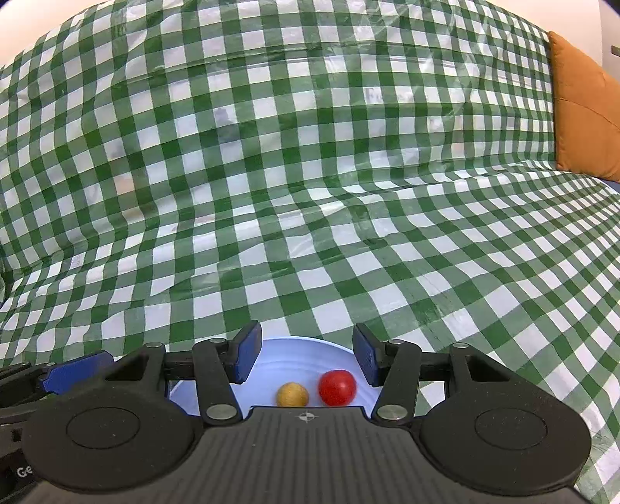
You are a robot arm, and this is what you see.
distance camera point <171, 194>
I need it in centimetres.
Around 41.2 cm.

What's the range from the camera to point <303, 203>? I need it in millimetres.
Looks like 428 mm.

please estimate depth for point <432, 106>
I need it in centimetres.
Looks like 44.0 cm.

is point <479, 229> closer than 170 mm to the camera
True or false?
False

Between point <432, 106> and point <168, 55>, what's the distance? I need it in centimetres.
Best guess: 45.2 cm.

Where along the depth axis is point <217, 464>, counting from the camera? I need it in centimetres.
4.1 cm.

